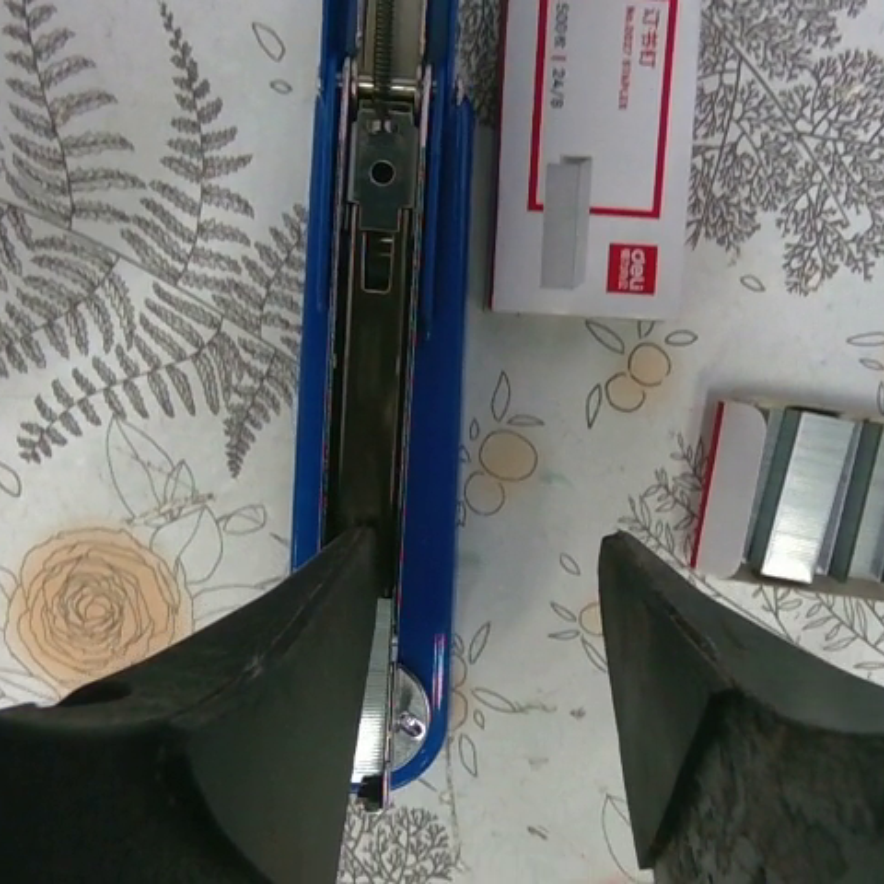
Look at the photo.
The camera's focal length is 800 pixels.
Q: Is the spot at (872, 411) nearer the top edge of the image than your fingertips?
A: yes
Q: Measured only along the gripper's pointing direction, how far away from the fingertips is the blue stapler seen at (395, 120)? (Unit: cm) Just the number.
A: 5.3
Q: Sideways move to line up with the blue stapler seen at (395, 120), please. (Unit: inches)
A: left by 0.6
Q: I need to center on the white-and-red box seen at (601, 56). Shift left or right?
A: right
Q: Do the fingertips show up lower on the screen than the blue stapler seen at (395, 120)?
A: yes
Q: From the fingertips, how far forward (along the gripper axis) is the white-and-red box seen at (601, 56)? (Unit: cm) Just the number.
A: 7.6
